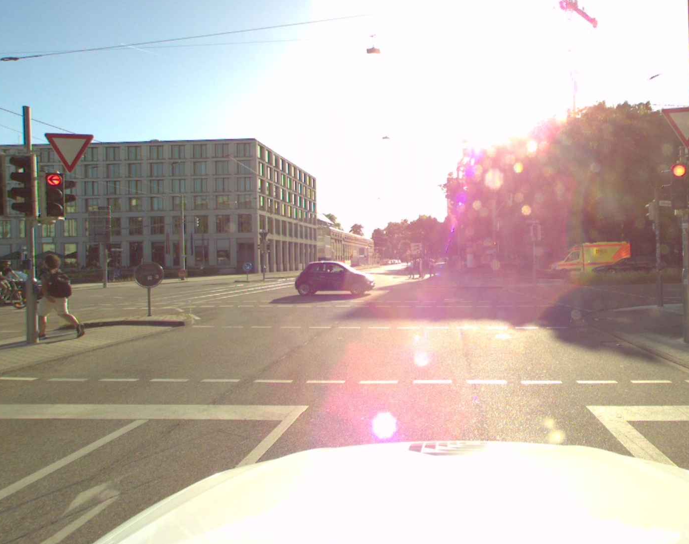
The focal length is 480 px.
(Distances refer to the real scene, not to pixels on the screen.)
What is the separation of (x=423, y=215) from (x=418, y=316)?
218 feet

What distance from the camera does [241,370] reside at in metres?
7.43

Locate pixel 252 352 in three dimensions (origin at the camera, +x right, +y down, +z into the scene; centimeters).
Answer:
(-148, 137, 888)

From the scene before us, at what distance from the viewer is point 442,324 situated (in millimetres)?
11551

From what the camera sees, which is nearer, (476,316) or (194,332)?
(194,332)

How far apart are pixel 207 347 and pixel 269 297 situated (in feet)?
38.8

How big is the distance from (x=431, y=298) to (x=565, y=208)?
25078 mm

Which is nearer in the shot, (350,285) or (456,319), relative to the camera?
(456,319)

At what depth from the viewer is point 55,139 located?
1039 centimetres

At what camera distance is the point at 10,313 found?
19.0 meters

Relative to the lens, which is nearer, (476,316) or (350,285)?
(476,316)

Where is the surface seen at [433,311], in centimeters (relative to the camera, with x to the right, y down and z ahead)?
(280, 120, 1453)

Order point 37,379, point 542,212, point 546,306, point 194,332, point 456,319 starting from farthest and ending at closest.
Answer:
1. point 542,212
2. point 546,306
3. point 456,319
4. point 194,332
5. point 37,379

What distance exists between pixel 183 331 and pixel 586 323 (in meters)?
9.31

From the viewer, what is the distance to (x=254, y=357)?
331 inches

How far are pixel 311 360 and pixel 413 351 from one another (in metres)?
1.74

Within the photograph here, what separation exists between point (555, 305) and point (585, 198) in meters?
28.4

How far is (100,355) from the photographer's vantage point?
9.15 metres

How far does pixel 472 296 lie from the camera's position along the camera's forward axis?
19.2 metres

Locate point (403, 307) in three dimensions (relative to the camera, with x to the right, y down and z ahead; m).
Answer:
(2.06, 1.17, 15.83)

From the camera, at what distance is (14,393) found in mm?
6780

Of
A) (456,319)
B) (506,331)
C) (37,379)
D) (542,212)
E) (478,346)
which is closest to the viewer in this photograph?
(37,379)

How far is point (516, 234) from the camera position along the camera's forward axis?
45.2m
